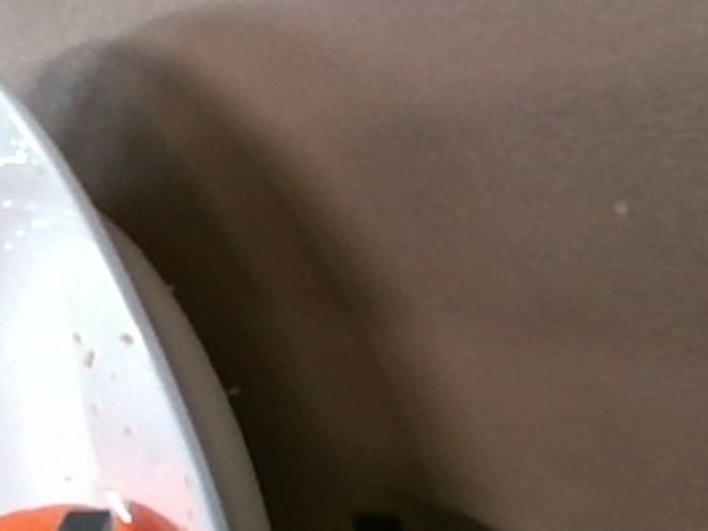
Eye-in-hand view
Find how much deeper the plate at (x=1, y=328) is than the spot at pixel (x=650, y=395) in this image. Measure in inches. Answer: Approximately 6 in
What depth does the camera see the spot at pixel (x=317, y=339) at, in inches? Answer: Approximately 7 in
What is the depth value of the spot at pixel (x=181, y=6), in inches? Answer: Approximately 8 in
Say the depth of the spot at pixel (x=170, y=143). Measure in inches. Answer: Approximately 8 in
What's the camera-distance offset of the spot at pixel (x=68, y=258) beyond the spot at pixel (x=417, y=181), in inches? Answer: Approximately 4 in
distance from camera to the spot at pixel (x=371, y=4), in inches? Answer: Approximately 6 in
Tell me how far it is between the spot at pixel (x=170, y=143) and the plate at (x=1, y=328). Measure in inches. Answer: Approximately 4 in
